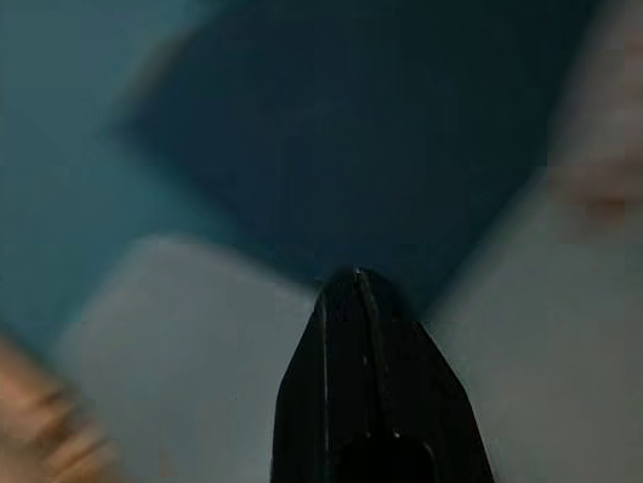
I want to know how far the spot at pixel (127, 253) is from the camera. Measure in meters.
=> Roughly 0.852 m.
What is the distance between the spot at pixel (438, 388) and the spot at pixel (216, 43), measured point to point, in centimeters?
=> Roughly 81.0 cm.
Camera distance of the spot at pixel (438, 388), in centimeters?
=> Roughly 7.3 cm.
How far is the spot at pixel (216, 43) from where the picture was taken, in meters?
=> Roughly 0.782 m.
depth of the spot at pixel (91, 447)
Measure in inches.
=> Roughly 30.9 in.
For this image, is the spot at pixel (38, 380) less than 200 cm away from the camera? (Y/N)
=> Y.
